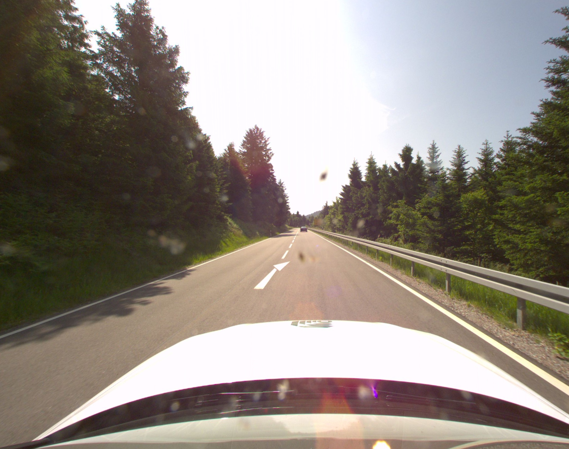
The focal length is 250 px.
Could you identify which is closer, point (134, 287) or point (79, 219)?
point (134, 287)

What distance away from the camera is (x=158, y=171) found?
49.8ft

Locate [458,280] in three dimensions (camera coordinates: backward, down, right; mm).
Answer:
(-5413, 1276, 4011)

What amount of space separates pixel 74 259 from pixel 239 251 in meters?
9.42

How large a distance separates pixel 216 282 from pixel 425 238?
662 inches

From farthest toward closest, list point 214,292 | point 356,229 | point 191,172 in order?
point 356,229 > point 191,172 > point 214,292

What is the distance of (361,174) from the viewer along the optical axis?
4434 centimetres

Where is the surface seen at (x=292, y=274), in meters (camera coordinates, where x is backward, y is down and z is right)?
(-7.93, 1.57, 0.29)

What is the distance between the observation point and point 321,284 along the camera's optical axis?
657 cm

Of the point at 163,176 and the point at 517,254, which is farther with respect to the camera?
the point at 163,176

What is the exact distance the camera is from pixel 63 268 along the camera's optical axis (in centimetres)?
846

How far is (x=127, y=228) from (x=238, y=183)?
99.6 ft

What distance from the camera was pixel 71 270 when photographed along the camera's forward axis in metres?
8.65

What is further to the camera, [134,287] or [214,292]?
[134,287]

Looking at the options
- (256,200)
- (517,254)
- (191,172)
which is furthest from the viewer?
(256,200)

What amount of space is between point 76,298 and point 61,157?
8.27 m

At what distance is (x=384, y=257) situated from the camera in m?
10.5

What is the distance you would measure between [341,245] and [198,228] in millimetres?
11537

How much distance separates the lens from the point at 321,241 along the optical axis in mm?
24616

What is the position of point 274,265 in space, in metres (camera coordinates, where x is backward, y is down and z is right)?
(-10.15, 1.61, -0.36)

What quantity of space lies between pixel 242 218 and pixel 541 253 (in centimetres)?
4281

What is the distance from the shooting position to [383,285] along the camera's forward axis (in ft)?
20.3

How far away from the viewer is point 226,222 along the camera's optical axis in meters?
33.6
